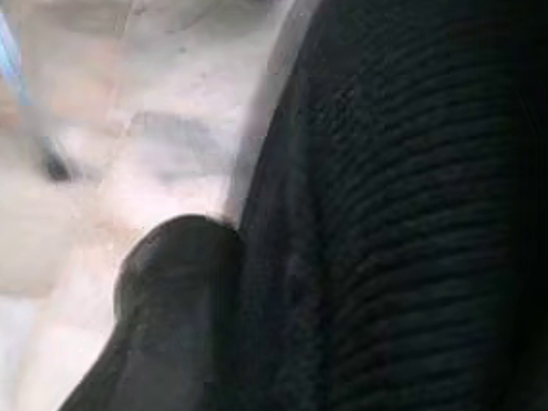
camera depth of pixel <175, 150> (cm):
104.0
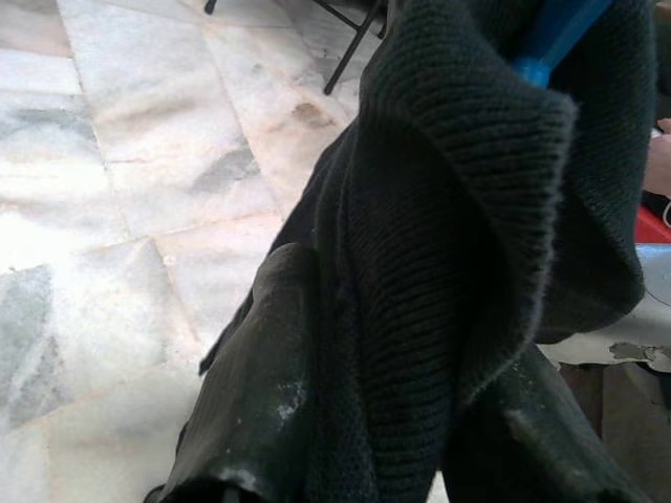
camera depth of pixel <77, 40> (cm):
94.5
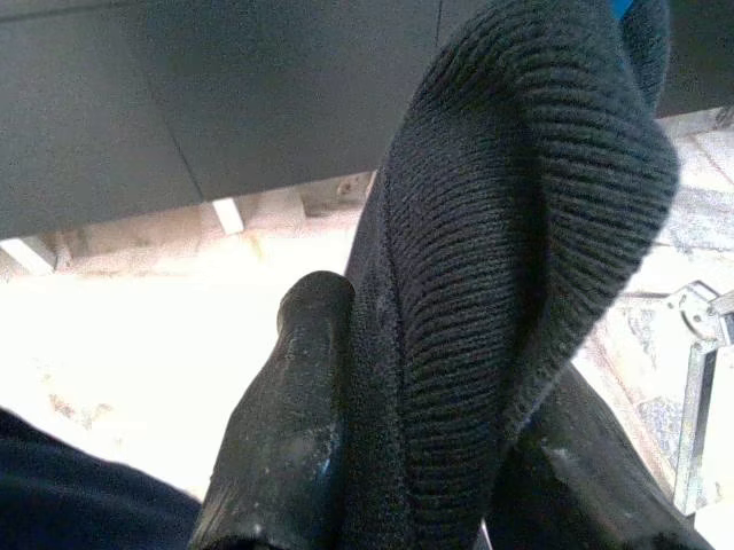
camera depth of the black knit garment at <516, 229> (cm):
5.8
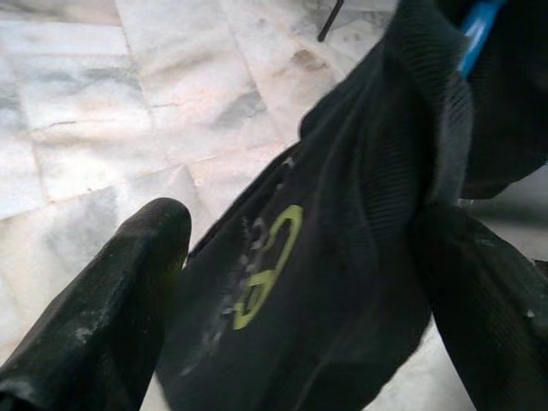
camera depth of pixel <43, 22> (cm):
90.7
